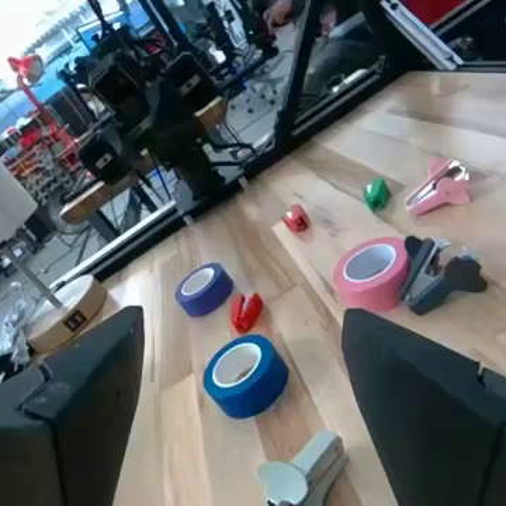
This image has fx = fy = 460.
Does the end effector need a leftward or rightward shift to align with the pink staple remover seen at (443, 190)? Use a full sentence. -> For alignment with the pink staple remover seen at (443, 190), the direction of travel is right.
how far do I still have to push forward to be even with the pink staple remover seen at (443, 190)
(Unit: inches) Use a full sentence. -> Along the tool axis, the pink staple remover seen at (443, 190) sits beyond the tool tip by 11.1 in.
